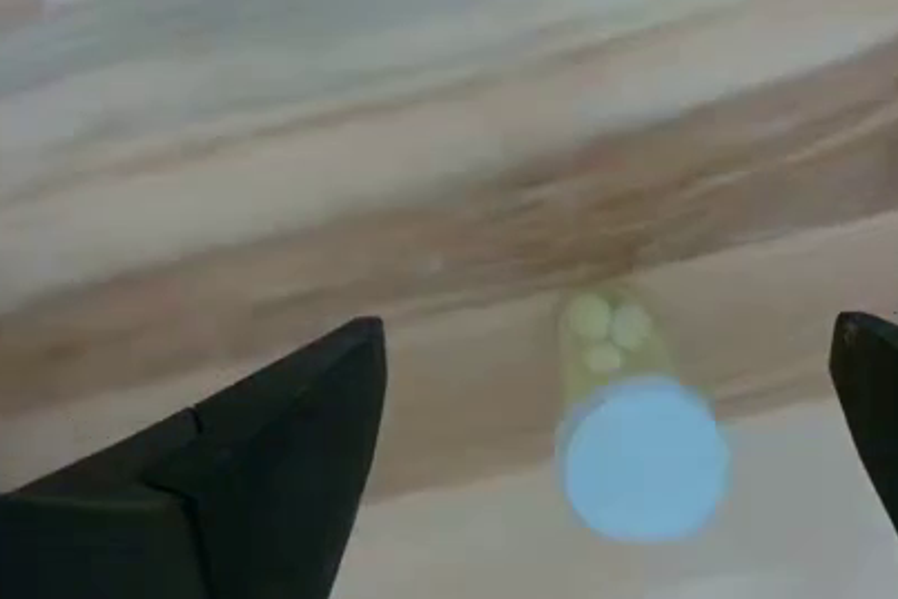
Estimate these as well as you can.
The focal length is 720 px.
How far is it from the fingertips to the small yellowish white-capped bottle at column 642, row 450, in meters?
0.017 meters

